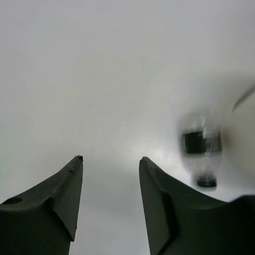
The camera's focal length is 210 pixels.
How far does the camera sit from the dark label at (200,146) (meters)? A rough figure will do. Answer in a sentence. The dark label at (200,146) lies at roughly 0.36 meters from the camera.
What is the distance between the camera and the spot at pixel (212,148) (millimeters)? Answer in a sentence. The spot at pixel (212,148) lies at roughly 363 millimeters from the camera.
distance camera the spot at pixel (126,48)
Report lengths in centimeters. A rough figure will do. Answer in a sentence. From the lens, the spot at pixel (126,48) is about 45 centimeters away.
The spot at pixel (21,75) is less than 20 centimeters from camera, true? No.
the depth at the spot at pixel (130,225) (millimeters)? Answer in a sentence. The range from the camera to the spot at pixel (130,225) is 387 millimeters.
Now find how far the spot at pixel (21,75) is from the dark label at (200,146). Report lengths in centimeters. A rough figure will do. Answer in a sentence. Measured point to point, the dark label at (200,146) and the spot at pixel (21,75) are 41 centimeters apart.
